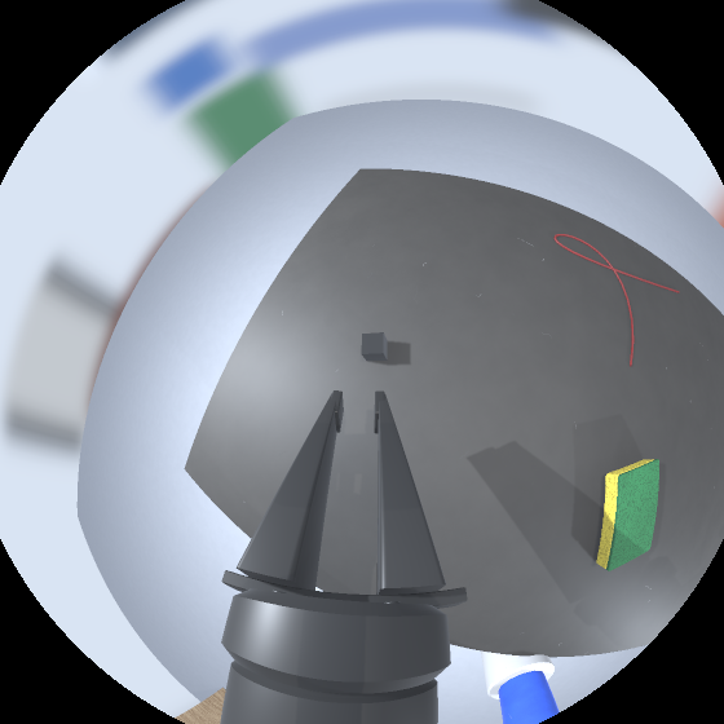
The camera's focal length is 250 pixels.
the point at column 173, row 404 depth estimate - 147.1 cm
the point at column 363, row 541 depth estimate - 21.1 cm
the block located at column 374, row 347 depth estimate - 25.1 cm
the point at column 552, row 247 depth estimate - 25.2 cm
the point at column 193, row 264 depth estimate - 200.6 cm
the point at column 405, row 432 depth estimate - 23.8 cm
